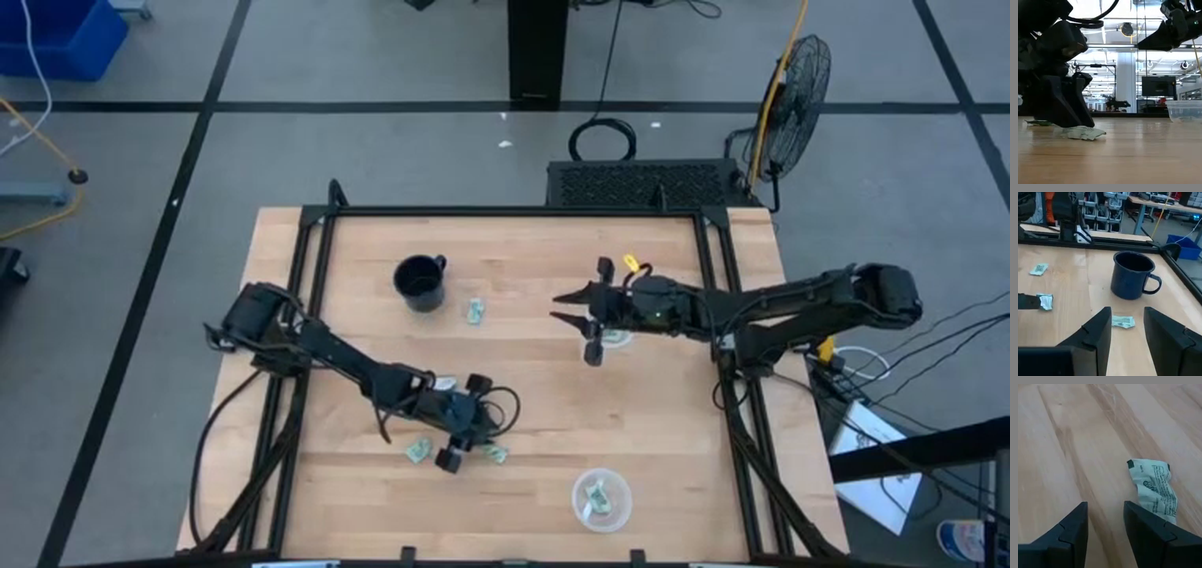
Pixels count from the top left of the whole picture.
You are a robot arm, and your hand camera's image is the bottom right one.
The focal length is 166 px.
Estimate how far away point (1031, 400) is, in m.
0.16
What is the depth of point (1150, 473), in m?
0.11
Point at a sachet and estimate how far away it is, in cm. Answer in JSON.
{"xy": [1168, 513], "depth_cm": 9.9}
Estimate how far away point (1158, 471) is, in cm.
11.0
